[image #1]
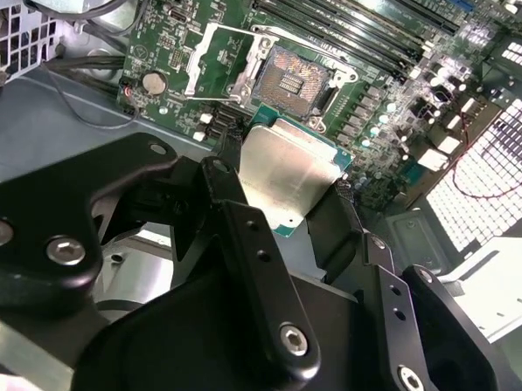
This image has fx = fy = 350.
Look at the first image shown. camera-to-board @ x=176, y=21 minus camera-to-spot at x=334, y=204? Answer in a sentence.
Relative to the spot at x=334, y=204, the board @ x=176, y=21 is further back by 14.4 cm.
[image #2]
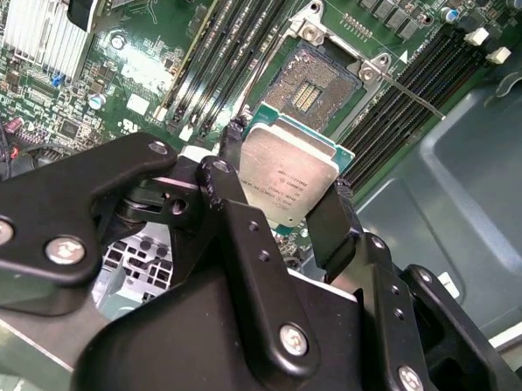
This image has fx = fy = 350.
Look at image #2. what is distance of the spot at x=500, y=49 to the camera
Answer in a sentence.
The depth at the spot at x=500, y=49 is 20.3 cm.
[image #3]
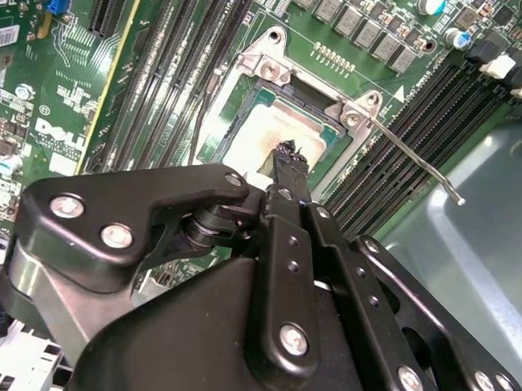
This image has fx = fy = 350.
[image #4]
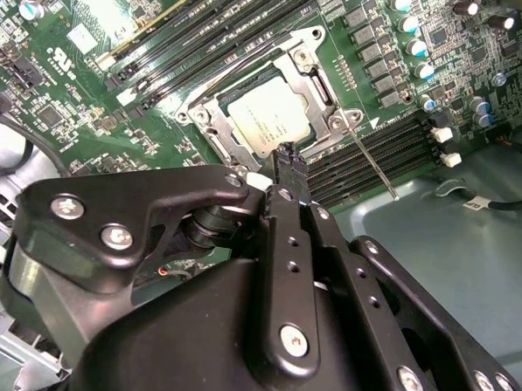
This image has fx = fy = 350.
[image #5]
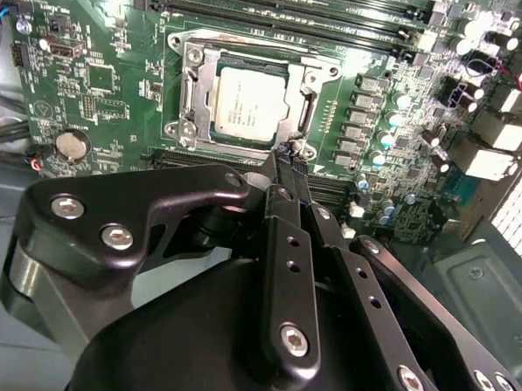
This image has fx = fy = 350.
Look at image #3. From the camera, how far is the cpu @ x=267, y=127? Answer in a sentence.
The cpu @ x=267, y=127 is at a depth of 16.9 cm.
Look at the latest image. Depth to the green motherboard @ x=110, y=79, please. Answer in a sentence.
The depth at the green motherboard @ x=110, y=79 is 21.2 cm.
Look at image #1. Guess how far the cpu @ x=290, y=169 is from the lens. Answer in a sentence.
The depth at the cpu @ x=290, y=169 is 14.4 cm.
